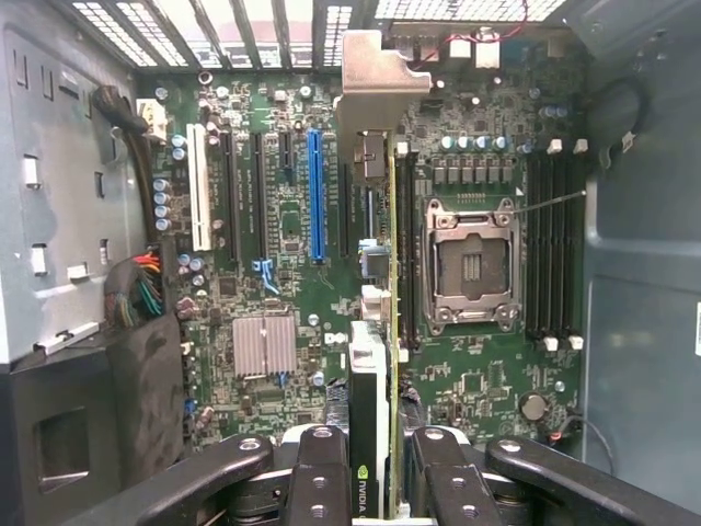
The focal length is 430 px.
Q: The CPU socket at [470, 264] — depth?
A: In camera coordinates, the CPU socket at [470, 264] has a depth of 32.7 cm.
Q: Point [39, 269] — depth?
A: In camera coordinates, point [39, 269] has a depth of 18.9 cm.
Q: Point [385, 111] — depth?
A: In camera coordinates, point [385, 111] has a depth of 14.3 cm.
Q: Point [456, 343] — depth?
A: In camera coordinates, point [456, 343] has a depth of 33.4 cm.
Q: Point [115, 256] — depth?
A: In camera coordinates, point [115, 256] has a depth of 26.1 cm.
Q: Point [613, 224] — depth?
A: In camera coordinates, point [613, 224] has a depth of 30.8 cm.
